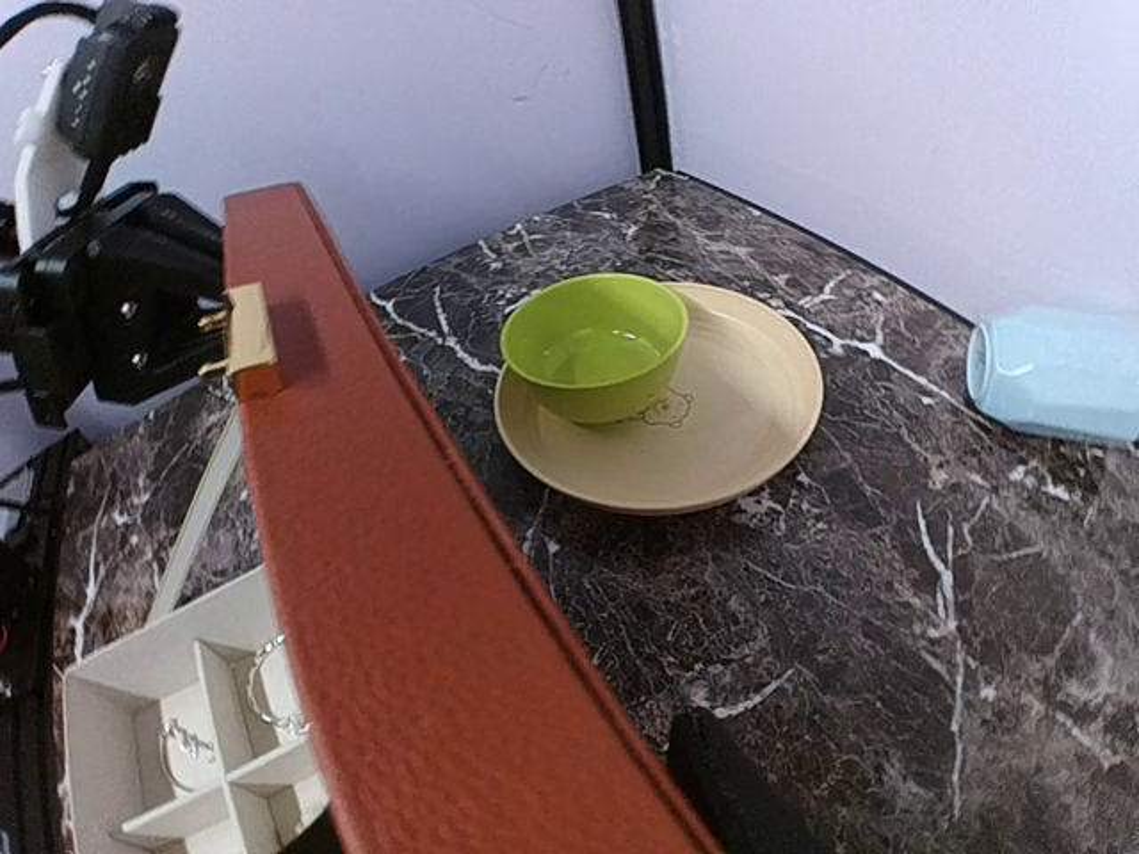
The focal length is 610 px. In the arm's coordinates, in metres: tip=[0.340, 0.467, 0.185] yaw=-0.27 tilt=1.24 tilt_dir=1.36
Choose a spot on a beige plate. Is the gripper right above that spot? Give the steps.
Beige plate: at (741, 408)
Where the gripper would land: (555, 737)
Gap right in the image ~ 0.088 m
Gap up in the image ~ 0.235 m
Image right, in the arm's axes = (cos(yaw), sin(yaw)) = (cos(-0.27), sin(-0.27)) = (0.964, -0.267)
Image up, in the arm's axes = (-sin(yaw), cos(yaw)) = (0.267, 0.964)
Move = gap right * image right + gap up * image up = 0.088 * (0.964, -0.267) + 0.235 * (0.267, 0.964) = (0.148, 0.203) m
New position = tip + move = (0.340, 0.467) + (0.148, 0.203) = (0.488, 0.670) m
Distance to move = sqrt(0.148**2 + 0.203**2) = 0.251 m
Lined up (within 0.02 m)? 0.251 >= 0.02, so no
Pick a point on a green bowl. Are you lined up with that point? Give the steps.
Green bowl: at (595, 342)
Where the gripper would land: (555, 737)
Gap right in the image ~ 0.003 m
Gap up in the image ~ 0.301 m
Image right, in the arm's axes = (cos(yaw), sin(yaw)) = (cos(-0.27), sin(-0.27)) = (0.964, -0.267)
Image up, in the arm's axes = (-sin(yaw), cos(yaw)) = (0.267, 0.964)
Move = gap right * image right + gap up * image up = 0.003 * (0.964, -0.267) + 0.301 * (0.267, 0.964) = (0.083, 0.289) m
New position = tip + move = (0.340, 0.467) + (0.083, 0.289) = (0.423, 0.756) m
Distance to move = sqrt(0.083**2 + 0.289**2) = 0.301 m
Lined up (within 0.02 m)? 0.301 >= 0.02, so no
